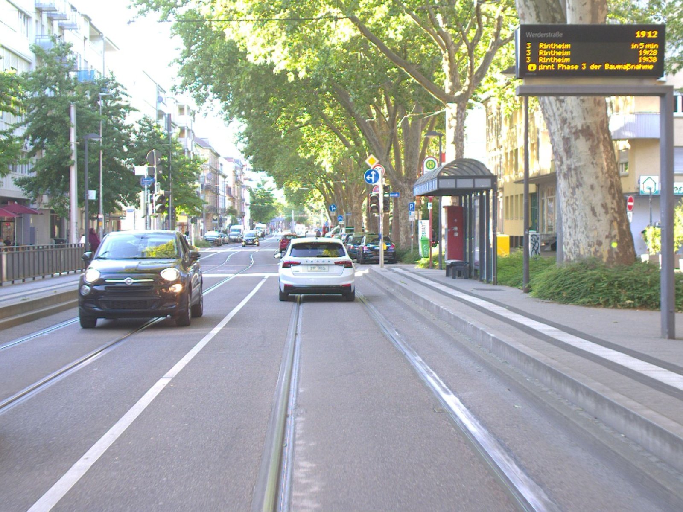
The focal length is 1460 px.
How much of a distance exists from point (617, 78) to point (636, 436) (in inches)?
290

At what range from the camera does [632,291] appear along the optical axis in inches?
950

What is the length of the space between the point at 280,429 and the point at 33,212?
69393 mm

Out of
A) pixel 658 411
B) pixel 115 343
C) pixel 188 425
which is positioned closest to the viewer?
pixel 658 411

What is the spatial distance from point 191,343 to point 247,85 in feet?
187

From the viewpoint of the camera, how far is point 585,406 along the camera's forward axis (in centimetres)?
1153

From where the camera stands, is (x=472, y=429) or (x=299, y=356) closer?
(x=472, y=429)

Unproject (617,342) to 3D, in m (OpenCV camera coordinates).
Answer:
(3.03, 0.94, 16.09)

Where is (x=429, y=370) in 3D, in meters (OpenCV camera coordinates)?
(1.00, 1.29, 16.66)

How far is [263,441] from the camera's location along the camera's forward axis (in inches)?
425

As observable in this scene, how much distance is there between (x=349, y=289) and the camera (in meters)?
32.1

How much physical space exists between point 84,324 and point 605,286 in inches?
342

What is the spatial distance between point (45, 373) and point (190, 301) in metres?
7.60

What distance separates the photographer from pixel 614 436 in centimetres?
997

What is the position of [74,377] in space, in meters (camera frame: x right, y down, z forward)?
(-2.85, 1.29, 15.58)

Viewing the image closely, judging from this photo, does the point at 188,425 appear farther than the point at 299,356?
No

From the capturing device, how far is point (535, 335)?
16879mm

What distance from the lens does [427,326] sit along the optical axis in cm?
2327

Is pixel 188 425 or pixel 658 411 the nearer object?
pixel 658 411

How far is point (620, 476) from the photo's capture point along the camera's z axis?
29.8 feet

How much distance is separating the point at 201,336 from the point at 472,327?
153 inches

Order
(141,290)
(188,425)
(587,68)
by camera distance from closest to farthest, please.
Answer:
(188,425), (587,68), (141,290)

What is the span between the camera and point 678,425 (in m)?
9.11
